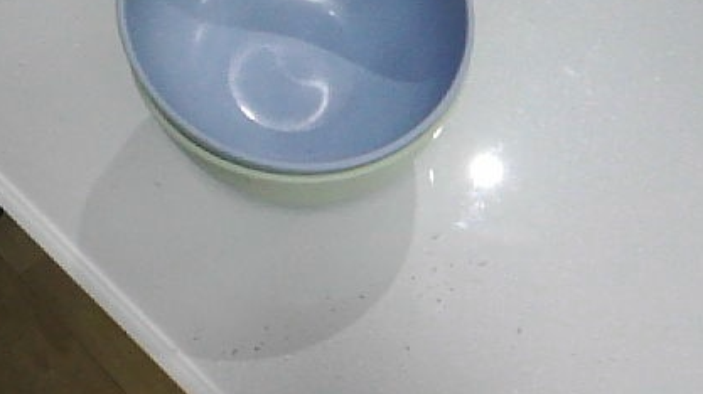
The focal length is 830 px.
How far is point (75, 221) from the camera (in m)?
0.359
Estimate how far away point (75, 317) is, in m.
1.179
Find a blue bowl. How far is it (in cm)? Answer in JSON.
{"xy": [294, 12], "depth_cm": 37.8}
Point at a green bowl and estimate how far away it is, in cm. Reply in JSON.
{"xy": [304, 182], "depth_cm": 30.4}
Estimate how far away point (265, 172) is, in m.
0.304
